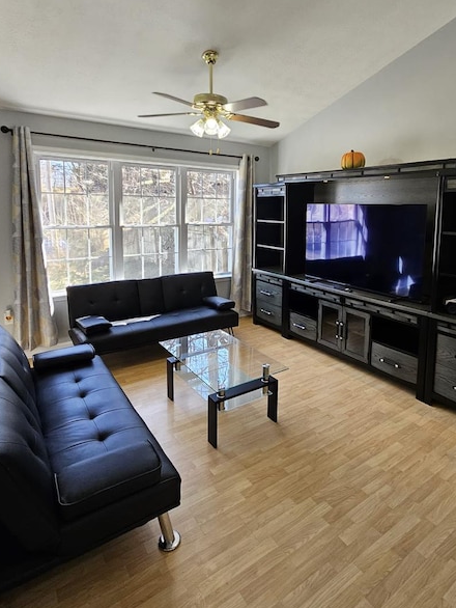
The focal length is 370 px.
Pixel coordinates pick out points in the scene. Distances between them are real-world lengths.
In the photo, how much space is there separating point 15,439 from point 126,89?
2.97 meters

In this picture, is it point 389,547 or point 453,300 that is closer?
point 389,547

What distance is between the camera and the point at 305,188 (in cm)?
423

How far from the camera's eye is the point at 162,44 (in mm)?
2548

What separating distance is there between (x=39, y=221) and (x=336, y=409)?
3197 mm

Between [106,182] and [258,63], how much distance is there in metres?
2.17

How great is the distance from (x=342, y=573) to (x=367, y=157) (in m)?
3.45

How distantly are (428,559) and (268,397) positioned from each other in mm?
1289

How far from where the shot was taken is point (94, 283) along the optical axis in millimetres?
4108

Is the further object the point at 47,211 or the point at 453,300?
the point at 47,211

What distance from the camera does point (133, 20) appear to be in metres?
2.30

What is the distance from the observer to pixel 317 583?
170 cm

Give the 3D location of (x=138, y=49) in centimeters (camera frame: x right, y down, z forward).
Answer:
(-67, -191, 261)

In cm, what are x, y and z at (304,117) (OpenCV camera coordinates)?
(93, -229, 419)

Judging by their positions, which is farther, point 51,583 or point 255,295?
point 255,295

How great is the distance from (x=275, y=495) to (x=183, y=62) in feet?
10.2

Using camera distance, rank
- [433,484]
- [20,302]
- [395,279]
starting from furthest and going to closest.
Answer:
[20,302] → [395,279] → [433,484]

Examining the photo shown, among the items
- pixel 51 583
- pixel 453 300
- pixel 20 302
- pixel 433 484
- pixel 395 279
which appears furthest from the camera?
pixel 20 302

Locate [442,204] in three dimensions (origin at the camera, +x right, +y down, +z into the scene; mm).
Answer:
(1640, -762, 2606)

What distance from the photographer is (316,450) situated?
2488 mm

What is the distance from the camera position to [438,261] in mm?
2729

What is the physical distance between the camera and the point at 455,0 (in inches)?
92.1

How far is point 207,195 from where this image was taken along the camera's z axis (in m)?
4.88
